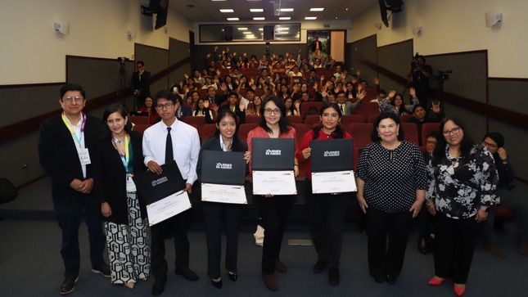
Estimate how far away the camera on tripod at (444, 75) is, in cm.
741.0
